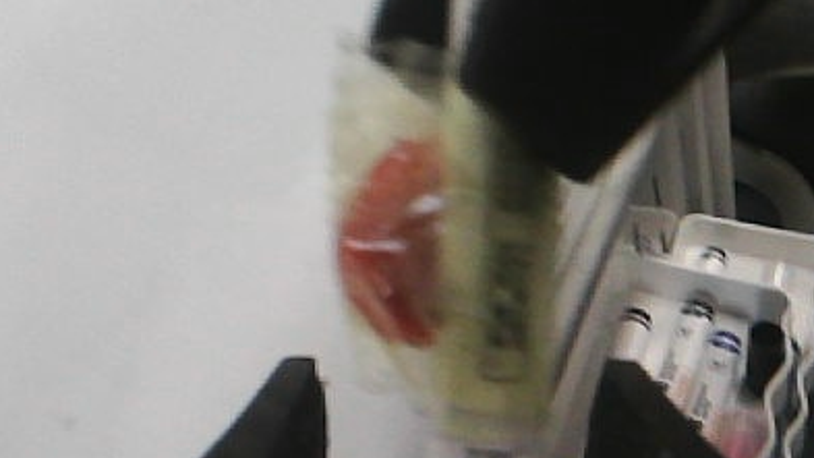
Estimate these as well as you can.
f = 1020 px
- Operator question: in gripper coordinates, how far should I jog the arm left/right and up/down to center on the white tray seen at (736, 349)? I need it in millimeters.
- Right 126 millimeters and down 169 millimeters.
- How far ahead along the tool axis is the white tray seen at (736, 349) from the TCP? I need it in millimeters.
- ~287 millimeters.
